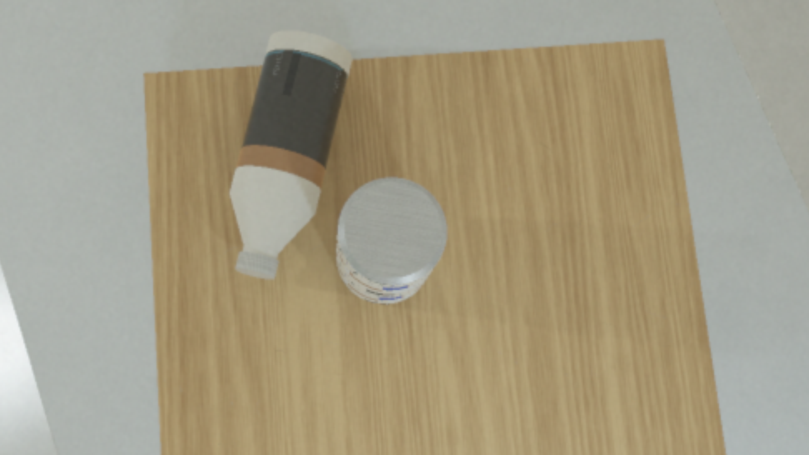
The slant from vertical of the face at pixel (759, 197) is 90°.
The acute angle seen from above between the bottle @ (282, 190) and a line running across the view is 78°.
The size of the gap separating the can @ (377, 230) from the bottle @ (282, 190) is 2 centimetres.
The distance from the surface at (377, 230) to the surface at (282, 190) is 9 centimetres.
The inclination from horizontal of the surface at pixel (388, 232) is 0°.
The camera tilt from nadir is 13°.
